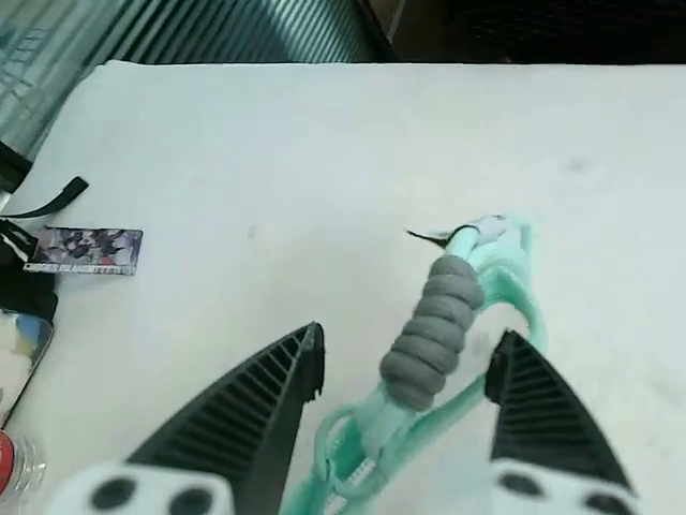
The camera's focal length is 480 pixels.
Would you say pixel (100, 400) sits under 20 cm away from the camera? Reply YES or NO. NO
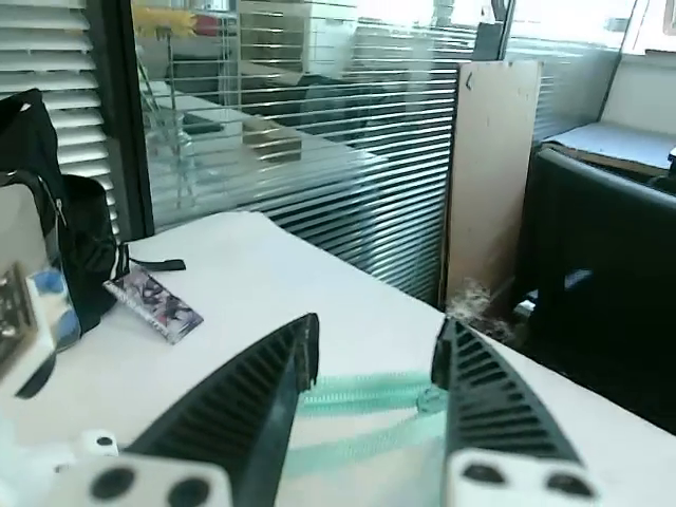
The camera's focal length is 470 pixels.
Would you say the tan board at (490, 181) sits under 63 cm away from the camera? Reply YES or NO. NO
